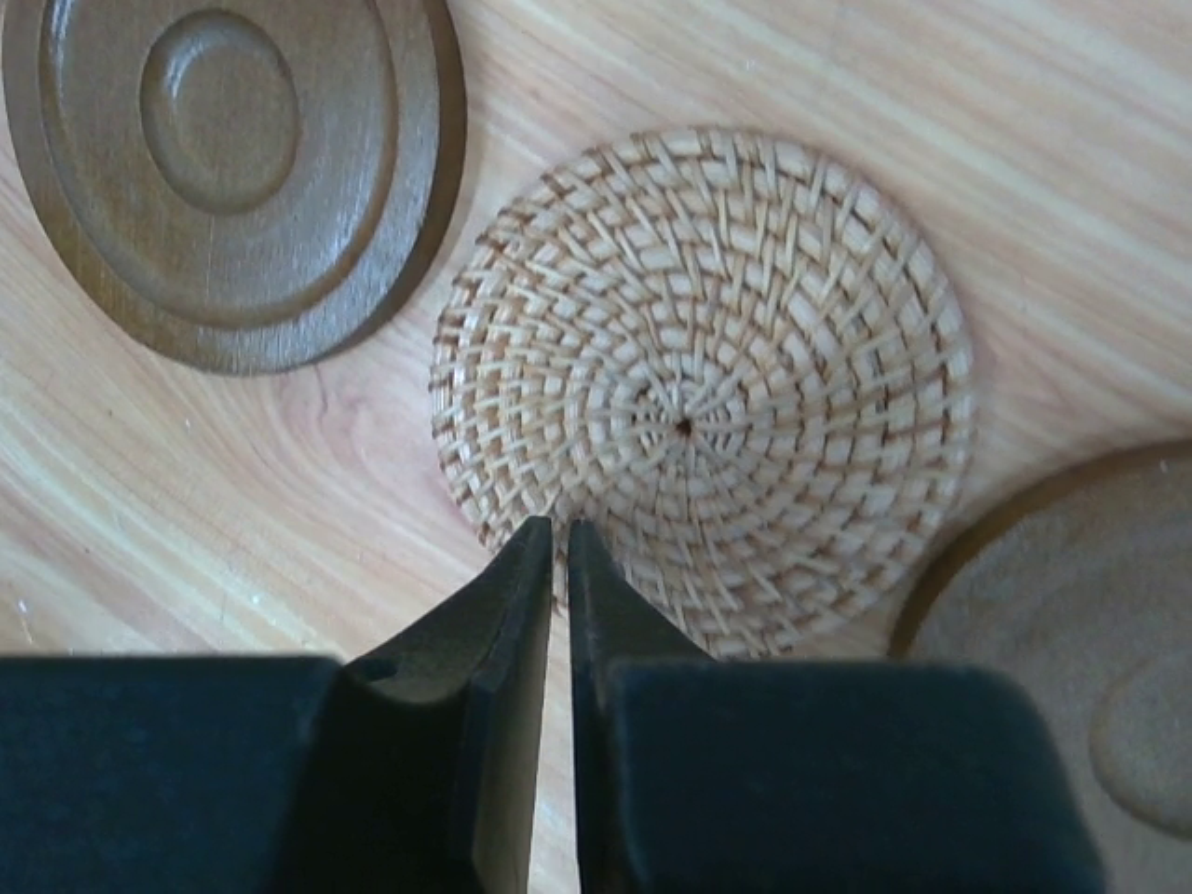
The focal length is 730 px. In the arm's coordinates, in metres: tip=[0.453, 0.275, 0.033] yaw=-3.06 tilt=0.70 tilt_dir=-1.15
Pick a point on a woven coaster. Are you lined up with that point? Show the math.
Woven coaster: at (704, 354)
Spot straight below the gripper: (564, 532)
Offset right in the picture ≈ 0.028 m
Offset up in the picture ≈ 0.038 m
Picture right, in the arm's axes = (cos(yaw), sin(yaw)) = (cos(-3.06), sin(-3.06)) = (-0.997, -0.082)
Picture up, in the arm's axes = (-sin(yaw), cos(yaw)) = (0.082, -0.997)
Move = offset right × picture right + offset up × picture up = 0.028 × (-0.997, -0.082) + 0.038 × (0.082, -0.997) = (-0.025, -0.040) m
Goal = tip + move = (0.453, 0.275) + (-0.025, -0.040) = (0.428, 0.235) m
Distance to move = √((-0.025)² + (-0.040)²) = 0.047 m
Lined up (within 0.02 m)? 0.047 ≥ 0.02, so no
